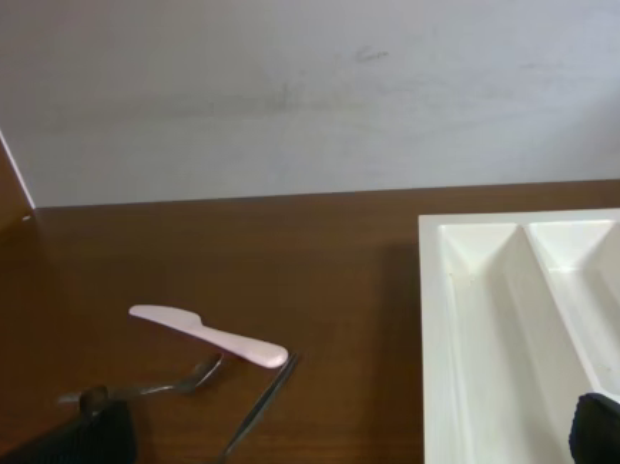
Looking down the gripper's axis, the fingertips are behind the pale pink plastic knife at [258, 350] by 0.22 m.
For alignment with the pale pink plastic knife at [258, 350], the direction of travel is left.
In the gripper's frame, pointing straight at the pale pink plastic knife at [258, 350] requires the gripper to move down.
